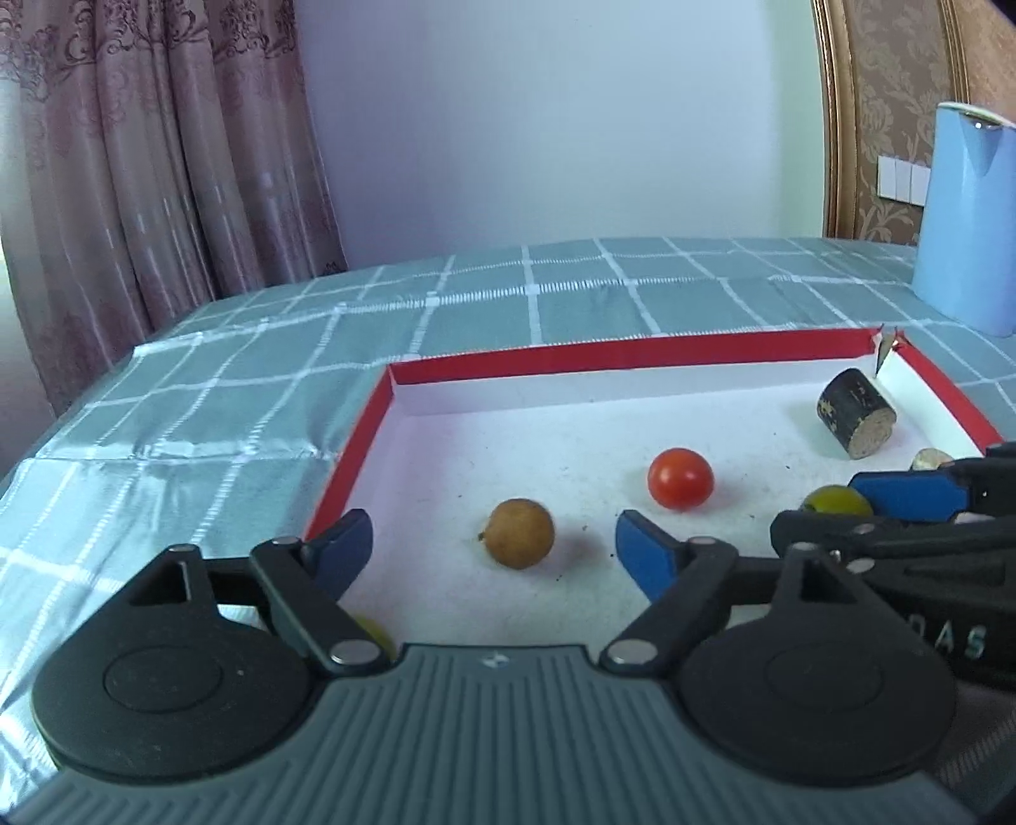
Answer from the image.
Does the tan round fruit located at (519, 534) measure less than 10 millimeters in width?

No

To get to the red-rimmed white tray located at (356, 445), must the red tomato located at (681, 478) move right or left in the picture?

left

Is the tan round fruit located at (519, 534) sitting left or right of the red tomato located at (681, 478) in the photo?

left

